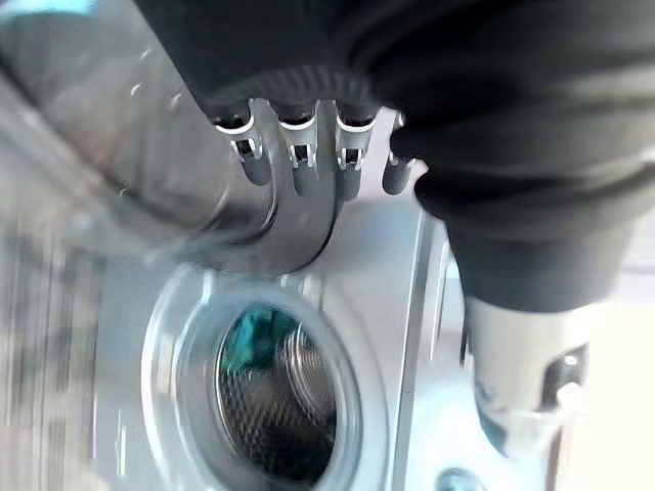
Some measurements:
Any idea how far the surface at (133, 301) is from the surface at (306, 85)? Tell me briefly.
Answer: It's about 640 millimeters.
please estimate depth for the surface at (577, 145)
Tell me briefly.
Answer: 49 millimeters from the camera.
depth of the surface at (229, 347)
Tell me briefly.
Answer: Somewhere near 569 millimeters.
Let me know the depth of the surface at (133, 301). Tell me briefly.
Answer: It's 596 millimeters away.
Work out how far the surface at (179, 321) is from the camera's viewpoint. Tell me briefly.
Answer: 556 millimeters.
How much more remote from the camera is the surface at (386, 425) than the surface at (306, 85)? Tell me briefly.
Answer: Looks like 287 millimeters.
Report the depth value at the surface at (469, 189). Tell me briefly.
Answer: About 63 millimeters.
